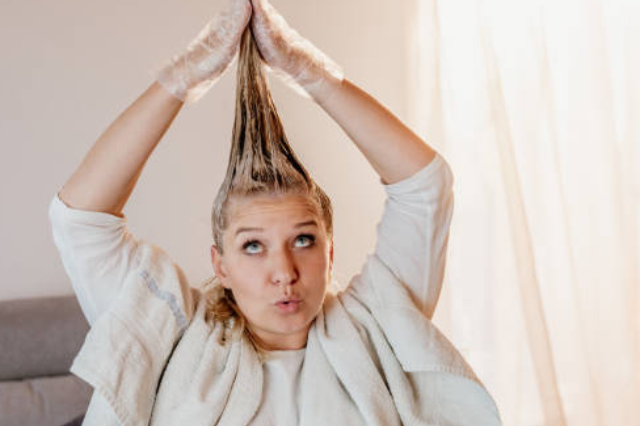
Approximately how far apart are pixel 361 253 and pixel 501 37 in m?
0.72

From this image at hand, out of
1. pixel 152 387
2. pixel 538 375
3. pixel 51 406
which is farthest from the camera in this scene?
pixel 538 375

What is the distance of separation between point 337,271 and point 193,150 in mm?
551

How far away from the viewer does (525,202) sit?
211cm

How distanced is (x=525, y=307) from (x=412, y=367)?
3.13 feet

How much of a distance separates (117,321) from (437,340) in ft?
1.52

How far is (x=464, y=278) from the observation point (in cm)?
221

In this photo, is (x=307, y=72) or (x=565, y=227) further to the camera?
(x=565, y=227)

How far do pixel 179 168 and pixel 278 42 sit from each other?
3.27 ft

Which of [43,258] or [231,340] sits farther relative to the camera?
[43,258]

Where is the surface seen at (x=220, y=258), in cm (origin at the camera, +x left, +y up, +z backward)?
(15, -7, -123)

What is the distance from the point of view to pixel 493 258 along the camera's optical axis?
2.18 metres

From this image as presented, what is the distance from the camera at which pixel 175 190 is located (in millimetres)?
2077

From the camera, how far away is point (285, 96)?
221cm

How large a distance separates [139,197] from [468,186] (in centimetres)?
85

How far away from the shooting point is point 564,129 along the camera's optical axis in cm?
213

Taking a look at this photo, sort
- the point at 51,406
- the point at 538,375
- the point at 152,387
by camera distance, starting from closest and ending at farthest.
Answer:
the point at 152,387 → the point at 51,406 → the point at 538,375

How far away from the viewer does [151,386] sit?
114 centimetres

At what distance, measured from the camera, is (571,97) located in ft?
6.93

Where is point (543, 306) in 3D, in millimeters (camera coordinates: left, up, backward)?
(-589, -245, -2131)

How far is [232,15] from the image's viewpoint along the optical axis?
3.60 feet

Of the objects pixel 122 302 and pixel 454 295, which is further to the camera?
pixel 454 295

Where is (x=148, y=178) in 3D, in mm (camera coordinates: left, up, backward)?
(426, 85, -2049)
